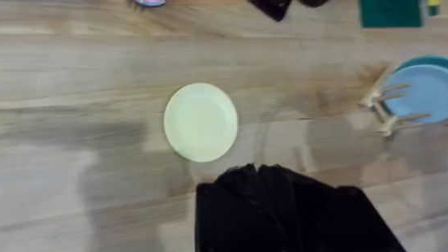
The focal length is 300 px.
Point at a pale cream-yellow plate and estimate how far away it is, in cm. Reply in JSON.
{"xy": [201, 120], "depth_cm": 43.7}
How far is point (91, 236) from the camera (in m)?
0.383
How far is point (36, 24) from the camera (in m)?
0.376
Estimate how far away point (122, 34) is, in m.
0.409
